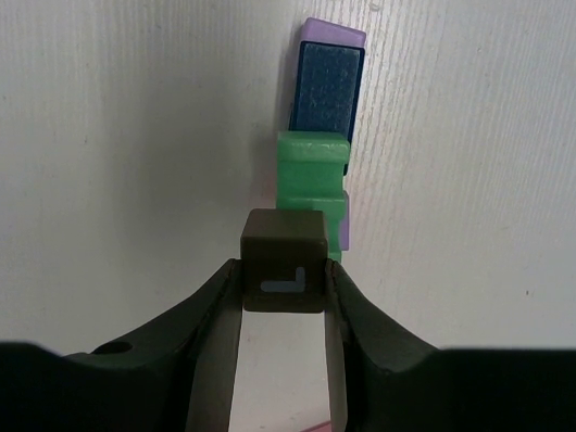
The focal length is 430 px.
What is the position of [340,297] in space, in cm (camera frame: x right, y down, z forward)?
(1.3, 2.1, 10.6)

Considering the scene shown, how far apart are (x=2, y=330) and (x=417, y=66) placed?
0.31m

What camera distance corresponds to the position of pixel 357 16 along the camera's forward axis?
0.23 m

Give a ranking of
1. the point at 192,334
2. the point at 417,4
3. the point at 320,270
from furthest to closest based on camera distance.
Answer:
the point at 417,4
the point at 320,270
the point at 192,334

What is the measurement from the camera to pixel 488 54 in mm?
234

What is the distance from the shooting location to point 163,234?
0.26 m

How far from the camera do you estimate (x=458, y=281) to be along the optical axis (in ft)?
0.91

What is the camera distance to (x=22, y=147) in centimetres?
24.6

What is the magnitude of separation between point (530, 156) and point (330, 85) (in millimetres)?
142

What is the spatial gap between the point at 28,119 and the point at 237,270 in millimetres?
181

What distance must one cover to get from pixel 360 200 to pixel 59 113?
0.18 meters

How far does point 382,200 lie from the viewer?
260mm

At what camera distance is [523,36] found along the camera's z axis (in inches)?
9.08

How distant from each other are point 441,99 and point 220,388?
0.21 m

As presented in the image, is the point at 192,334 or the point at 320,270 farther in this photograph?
the point at 320,270

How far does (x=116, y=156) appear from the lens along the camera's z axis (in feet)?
0.81

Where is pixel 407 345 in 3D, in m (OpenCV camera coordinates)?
(0.022, 0.024, 0.076)

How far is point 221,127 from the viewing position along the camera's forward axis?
0.24 m

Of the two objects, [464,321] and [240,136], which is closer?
[240,136]

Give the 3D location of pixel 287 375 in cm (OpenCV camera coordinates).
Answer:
(0.0, 11.3, 29.9)

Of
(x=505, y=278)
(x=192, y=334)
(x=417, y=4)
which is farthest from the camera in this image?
(x=505, y=278)

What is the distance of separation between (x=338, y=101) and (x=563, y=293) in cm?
21.5

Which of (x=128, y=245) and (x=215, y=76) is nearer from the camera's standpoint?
(x=215, y=76)
